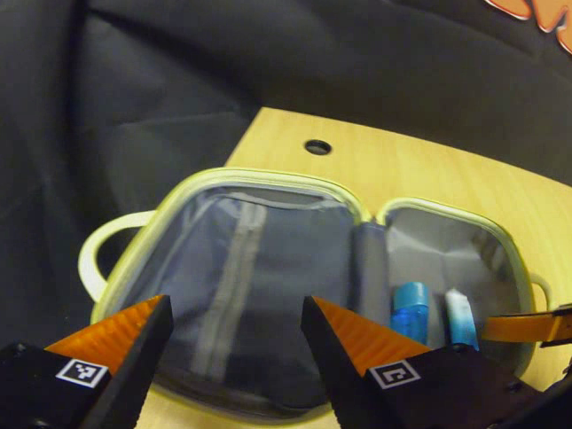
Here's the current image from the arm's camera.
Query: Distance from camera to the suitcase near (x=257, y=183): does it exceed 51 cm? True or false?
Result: false
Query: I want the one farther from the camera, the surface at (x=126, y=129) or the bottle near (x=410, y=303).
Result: the surface at (x=126, y=129)
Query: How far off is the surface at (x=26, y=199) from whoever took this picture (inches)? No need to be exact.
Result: 16 in
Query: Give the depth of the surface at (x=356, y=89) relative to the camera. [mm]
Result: 527 mm
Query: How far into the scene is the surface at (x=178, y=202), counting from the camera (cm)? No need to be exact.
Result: 30 cm
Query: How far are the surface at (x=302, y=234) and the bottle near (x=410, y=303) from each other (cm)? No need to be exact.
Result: 16 cm
